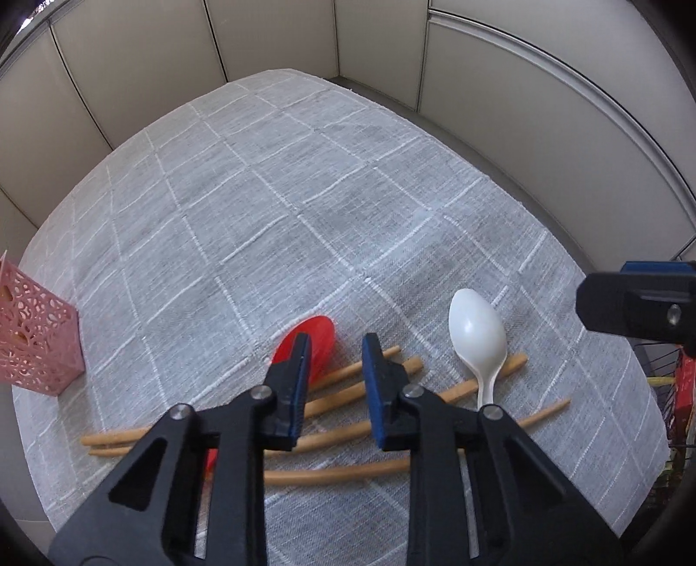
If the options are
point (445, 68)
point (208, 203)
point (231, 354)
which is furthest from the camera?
point (445, 68)

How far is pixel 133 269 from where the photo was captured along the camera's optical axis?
16.8 centimetres

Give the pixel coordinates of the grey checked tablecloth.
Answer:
[305,196]

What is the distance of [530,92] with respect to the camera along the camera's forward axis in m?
0.324

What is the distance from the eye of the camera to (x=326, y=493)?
100mm

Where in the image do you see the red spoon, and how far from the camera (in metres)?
[320, 333], 0.127 metres

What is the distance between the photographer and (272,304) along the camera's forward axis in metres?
0.150

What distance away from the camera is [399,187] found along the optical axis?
7.30 inches

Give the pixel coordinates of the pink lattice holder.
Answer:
(35, 344)

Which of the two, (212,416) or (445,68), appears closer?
(212,416)

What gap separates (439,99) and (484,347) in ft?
2.123

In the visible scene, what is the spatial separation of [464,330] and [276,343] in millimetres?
103

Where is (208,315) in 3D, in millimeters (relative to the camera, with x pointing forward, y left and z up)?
(148, 79, -25)

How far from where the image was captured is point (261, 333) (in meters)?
0.142

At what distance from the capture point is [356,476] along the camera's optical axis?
10.3 cm

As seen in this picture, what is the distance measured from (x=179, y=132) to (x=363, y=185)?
0.796 feet

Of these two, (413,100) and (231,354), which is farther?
(413,100)

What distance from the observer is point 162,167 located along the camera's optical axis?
222 millimetres

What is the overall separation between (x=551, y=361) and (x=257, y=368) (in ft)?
0.586

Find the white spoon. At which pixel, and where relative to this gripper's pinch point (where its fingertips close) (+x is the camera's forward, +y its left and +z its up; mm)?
(476, 331), offset (-1, -77, 4)

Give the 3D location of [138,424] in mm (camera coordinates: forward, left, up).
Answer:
(114, 126, -94)
